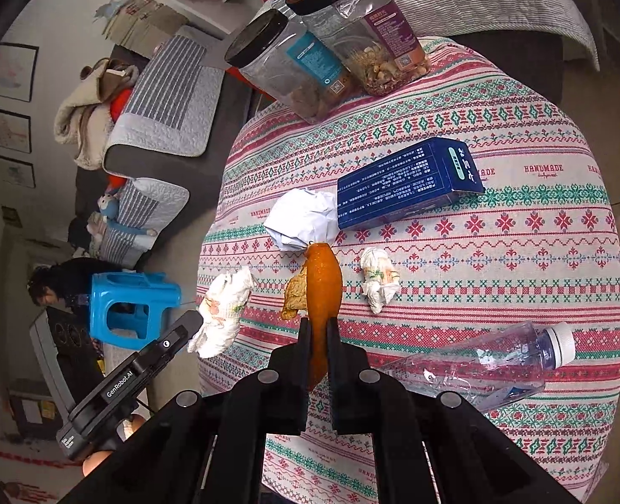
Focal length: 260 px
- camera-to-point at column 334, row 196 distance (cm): 27.3
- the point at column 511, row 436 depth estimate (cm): 12.5
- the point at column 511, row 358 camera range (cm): 14.9
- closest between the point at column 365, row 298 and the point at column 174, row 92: point at column 365, row 298
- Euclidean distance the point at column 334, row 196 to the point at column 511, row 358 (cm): 23.2
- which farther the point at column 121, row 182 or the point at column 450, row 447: point at column 121, row 182
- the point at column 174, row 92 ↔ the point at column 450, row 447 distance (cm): 100.5
